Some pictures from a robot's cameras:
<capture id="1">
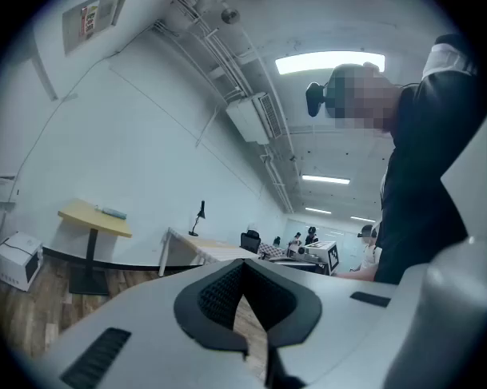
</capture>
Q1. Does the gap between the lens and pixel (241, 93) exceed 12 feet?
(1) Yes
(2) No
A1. (2) No

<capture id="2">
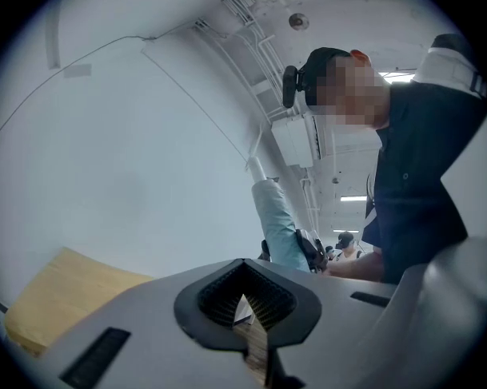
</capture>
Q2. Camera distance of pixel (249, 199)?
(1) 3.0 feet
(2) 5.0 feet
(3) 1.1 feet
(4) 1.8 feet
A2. (2) 5.0 feet

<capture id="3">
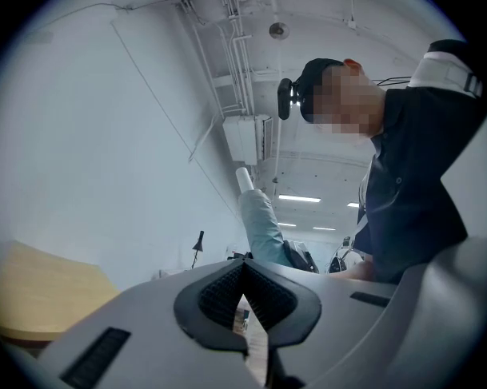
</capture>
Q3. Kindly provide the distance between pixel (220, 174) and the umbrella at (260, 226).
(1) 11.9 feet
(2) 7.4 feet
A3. (2) 7.4 feet

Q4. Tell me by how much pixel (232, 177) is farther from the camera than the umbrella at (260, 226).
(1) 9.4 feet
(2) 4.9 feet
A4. (1) 9.4 feet

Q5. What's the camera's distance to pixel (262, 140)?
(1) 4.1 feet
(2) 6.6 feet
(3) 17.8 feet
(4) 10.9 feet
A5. (2) 6.6 feet

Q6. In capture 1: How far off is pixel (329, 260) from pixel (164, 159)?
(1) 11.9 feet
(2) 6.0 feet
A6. (2) 6.0 feet

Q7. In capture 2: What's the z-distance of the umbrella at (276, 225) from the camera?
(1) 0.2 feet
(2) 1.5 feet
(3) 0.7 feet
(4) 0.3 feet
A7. (3) 0.7 feet

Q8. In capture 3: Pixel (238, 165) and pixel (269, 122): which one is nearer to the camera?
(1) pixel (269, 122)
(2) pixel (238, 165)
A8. (1) pixel (269, 122)

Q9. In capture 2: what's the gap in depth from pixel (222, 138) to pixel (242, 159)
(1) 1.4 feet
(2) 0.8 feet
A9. (2) 0.8 feet

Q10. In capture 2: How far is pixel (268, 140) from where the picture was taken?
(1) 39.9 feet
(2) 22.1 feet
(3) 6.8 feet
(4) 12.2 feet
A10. (3) 6.8 feet

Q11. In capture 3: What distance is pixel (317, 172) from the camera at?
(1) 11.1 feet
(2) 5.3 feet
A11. (1) 11.1 feet

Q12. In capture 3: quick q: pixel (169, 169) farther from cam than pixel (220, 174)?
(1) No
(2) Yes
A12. (1) No

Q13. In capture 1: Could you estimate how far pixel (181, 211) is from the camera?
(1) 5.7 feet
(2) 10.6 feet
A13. (1) 5.7 feet

